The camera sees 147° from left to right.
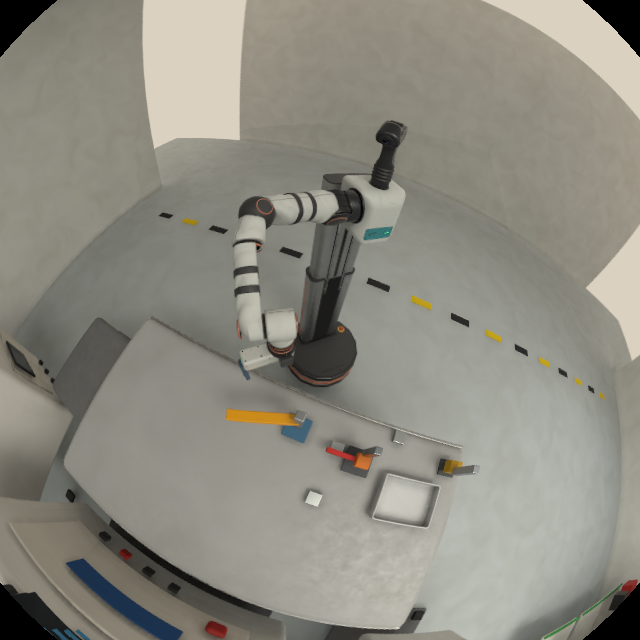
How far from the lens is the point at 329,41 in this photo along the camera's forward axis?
241.0 centimetres

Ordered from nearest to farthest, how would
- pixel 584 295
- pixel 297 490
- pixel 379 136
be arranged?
pixel 379 136
pixel 297 490
pixel 584 295

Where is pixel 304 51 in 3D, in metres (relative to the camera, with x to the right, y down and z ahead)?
(-0.286, -4.959, 2.669)

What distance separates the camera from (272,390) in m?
0.911

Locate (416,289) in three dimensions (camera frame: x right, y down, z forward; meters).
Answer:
(1.020, -0.322, 2.491)

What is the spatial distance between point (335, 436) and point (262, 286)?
1680 millimetres

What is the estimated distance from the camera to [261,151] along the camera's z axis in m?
4.229

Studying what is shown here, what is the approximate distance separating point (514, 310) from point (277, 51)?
239.26 inches

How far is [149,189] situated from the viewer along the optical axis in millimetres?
2976

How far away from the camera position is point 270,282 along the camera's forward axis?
2.275m

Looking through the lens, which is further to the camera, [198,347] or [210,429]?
[198,347]

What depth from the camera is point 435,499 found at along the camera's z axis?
0.693m

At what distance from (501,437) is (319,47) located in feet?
20.566

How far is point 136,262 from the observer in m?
2.220

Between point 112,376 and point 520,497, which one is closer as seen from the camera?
point 112,376

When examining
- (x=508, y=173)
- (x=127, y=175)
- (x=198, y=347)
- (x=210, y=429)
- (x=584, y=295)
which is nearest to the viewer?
(x=210, y=429)

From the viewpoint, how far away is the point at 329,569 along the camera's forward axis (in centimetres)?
55.2

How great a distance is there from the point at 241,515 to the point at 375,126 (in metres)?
5.386

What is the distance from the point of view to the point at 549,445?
161.1 centimetres

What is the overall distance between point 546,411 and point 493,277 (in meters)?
1.943

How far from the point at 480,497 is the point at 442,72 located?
5.691m

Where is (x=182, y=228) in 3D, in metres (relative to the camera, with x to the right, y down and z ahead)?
(-1.683, -1.120, 2.595)

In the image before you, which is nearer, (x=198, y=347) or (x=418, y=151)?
(x=198, y=347)
